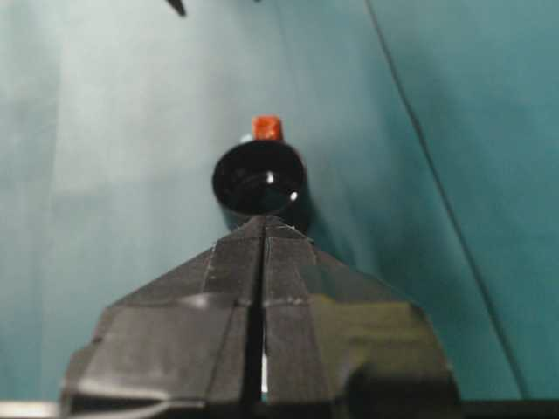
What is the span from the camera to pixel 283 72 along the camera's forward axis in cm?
54.4

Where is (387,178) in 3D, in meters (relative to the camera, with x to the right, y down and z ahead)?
(0.081, -0.048, 0.461)

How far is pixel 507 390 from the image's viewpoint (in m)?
0.359

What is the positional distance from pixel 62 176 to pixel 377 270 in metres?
0.302

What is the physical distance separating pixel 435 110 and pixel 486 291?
0.601ft

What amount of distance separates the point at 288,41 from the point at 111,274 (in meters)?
0.302

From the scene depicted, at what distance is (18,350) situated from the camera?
416mm

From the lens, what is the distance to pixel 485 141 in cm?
46.9

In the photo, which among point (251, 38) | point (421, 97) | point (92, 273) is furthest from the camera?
point (251, 38)

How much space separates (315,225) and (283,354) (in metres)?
0.383

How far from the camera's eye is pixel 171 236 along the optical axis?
1.493 ft

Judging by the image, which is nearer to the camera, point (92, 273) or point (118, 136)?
point (92, 273)

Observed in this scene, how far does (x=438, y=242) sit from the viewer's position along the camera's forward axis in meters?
0.423

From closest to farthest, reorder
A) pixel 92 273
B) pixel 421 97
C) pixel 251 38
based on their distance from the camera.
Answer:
pixel 92 273
pixel 421 97
pixel 251 38

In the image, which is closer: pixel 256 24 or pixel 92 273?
pixel 92 273

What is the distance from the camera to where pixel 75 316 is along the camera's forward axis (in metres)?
0.426

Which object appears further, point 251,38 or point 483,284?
point 251,38

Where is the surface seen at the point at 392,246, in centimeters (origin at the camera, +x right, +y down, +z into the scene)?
(7.9, 0.9, 42.6)

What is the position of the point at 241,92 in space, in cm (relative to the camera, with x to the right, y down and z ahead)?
(-4.8, -13.9, 53.5)

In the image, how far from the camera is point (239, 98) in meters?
0.531

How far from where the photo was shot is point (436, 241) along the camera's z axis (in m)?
0.424

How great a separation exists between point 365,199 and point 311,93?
0.442ft

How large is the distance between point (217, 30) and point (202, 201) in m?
0.228
